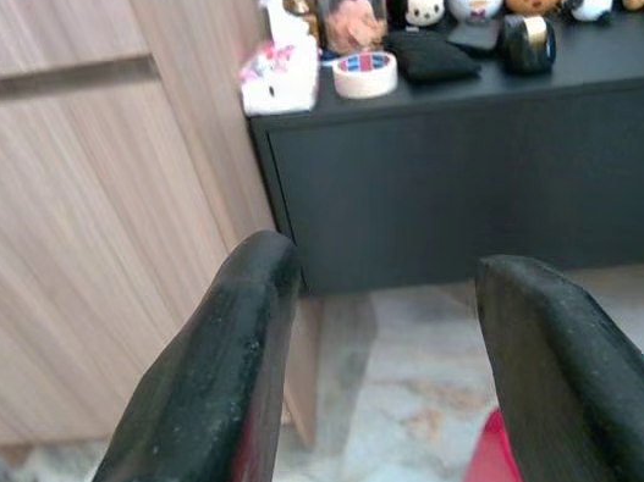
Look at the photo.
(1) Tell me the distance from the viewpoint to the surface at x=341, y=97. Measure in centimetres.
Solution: 70.8
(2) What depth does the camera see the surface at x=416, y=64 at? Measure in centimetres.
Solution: 70.8
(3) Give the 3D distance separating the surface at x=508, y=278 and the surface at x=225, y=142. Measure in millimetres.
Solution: 549
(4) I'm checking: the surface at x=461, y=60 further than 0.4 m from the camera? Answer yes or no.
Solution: yes
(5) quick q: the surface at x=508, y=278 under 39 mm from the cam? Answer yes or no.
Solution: no
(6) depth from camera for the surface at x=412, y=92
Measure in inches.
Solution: 27.2
